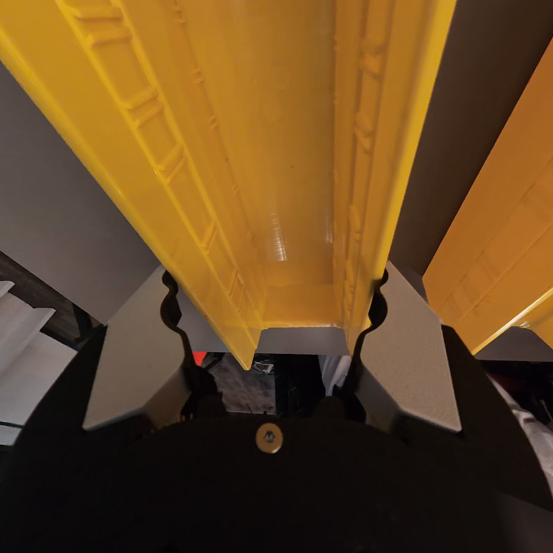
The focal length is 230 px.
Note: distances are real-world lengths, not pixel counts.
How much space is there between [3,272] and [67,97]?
2383 mm

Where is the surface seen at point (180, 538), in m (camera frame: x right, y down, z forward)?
(-0.016, 0.043, 0.038)

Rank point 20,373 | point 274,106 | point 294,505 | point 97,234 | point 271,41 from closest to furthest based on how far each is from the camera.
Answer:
point 294,505 → point 271,41 → point 274,106 → point 97,234 → point 20,373

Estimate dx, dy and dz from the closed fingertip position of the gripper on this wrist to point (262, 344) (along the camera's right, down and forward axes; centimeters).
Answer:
(-2.5, 13.5, 26.0)

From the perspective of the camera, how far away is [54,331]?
7.397 feet

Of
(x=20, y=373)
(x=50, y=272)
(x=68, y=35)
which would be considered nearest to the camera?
(x=68, y=35)

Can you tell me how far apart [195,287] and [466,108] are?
7.52 inches

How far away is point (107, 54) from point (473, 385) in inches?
6.12

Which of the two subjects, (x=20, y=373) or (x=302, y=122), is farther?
(x=20, y=373)

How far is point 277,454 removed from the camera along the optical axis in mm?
48

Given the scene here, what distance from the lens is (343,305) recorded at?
197 mm

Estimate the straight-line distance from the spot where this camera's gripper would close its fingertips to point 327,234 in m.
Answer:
0.081

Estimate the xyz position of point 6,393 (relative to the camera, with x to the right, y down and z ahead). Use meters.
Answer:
(-2.255, 0.978, 1.938)

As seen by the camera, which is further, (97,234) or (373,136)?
(97,234)

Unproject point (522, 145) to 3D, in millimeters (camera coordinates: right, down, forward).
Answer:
(134, -71, 127)

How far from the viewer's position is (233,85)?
0.458ft

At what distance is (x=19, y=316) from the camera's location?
1861mm

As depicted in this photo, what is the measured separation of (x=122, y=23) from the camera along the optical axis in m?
0.085

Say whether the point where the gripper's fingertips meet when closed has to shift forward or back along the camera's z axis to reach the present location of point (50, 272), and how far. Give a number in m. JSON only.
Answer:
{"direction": "forward", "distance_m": 0.147}

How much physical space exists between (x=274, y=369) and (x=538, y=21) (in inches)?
33.76

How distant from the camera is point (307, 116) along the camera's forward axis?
14.8 cm

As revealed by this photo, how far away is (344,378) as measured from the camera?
1.953ft

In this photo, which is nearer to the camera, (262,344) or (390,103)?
(390,103)

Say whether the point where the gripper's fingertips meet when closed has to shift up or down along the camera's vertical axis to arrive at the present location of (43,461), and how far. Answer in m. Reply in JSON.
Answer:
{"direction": "down", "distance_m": 0.054}

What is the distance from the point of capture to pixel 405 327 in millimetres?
82

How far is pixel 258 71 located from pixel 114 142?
0.326ft

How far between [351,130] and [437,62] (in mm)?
59
